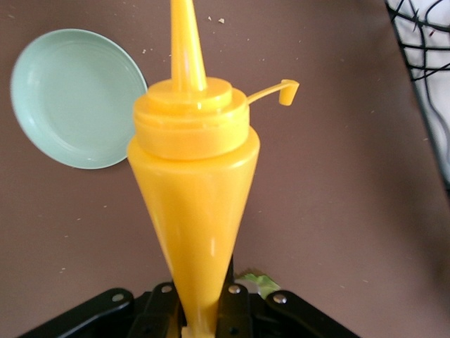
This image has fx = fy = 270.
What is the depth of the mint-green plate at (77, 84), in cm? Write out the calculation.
True size ≈ 19.6 cm
Opposite edges: (57, 160), (92, 32)
Size in pixels = √((92 - 57)² + (160 - 32)²) = 133 px
Depth = focal length × true size / size in pixels = 270 × 19.6 / 133 = 39.8 cm
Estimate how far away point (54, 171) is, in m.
0.451
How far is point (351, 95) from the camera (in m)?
0.432
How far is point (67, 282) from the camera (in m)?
0.506
